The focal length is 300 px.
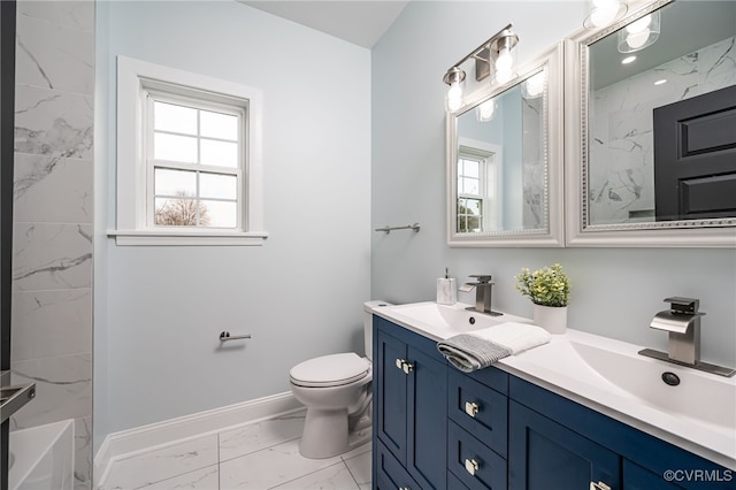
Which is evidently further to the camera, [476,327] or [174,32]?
[174,32]

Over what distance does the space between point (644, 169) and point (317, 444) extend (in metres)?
1.86

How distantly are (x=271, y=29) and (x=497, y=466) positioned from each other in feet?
8.36

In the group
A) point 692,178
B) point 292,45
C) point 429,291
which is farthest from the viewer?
point 292,45

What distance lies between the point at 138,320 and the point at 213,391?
61cm

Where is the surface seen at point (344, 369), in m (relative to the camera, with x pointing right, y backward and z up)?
(-0.13, -1.64, -0.69)

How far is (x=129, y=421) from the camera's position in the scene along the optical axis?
5.37ft

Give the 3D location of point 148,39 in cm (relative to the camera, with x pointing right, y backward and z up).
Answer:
(-123, -167, 116)

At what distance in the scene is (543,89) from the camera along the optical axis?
111 cm

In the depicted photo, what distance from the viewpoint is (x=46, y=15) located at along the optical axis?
1222 millimetres

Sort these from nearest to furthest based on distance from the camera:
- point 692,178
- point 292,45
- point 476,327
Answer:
point 692,178, point 476,327, point 292,45

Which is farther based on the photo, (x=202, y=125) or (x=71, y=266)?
(x=202, y=125)

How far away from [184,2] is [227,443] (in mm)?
2598

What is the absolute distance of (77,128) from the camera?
1271 mm

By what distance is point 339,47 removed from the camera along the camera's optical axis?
221 centimetres

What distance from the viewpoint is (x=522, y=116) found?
46.9 inches

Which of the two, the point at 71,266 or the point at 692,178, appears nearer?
the point at 692,178

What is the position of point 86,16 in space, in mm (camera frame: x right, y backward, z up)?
(-1216, -1281, 987)

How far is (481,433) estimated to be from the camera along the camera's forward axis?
2.60ft

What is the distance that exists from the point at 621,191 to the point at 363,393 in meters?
1.63

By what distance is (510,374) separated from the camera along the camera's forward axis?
2.36 feet

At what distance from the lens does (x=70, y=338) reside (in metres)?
1.26

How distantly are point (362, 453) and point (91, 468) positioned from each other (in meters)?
1.25
